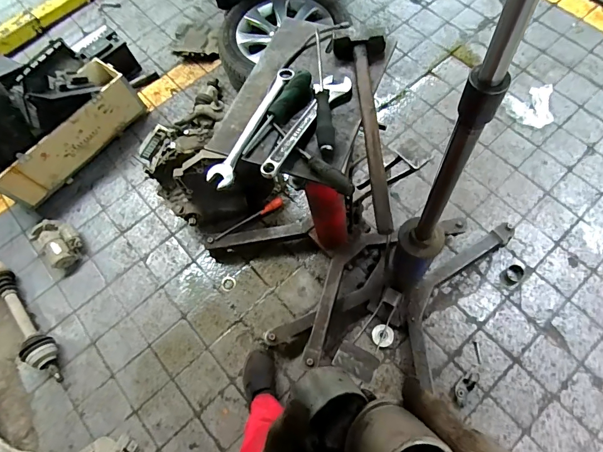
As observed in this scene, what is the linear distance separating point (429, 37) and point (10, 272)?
83.27 inches

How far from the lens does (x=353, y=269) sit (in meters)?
1.411

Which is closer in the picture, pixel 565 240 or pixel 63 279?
pixel 565 240

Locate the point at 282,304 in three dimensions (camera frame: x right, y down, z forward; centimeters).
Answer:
(-6.6, 29.3, 143.9)

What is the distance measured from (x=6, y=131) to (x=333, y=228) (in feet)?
4.211

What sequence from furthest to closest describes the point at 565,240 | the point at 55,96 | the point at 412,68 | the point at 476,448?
1. the point at 412,68
2. the point at 55,96
3. the point at 565,240
4. the point at 476,448

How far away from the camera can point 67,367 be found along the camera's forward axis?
4.713 feet

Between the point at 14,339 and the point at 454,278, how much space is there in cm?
166.7

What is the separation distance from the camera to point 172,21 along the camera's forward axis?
2.060 metres

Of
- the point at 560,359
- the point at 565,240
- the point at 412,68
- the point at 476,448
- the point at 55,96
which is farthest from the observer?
the point at 412,68

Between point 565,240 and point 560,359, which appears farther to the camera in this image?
point 565,240

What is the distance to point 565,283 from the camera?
1.326m

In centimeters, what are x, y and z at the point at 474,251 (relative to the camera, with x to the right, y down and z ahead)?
(63.0, 9.2, 134.2)

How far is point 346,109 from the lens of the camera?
0.684m

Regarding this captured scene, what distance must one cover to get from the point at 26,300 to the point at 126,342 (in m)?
0.451

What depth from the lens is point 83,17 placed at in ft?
6.919

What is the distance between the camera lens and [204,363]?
138.9 centimetres

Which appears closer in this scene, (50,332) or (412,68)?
(50,332)

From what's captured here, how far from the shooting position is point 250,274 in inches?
58.96

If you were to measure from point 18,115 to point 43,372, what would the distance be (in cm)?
94.2

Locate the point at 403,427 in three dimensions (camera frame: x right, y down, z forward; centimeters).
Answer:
(7.7, 15.1, 28.1)

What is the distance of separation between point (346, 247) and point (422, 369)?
47.1 cm

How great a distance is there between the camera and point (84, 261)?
1.597 metres
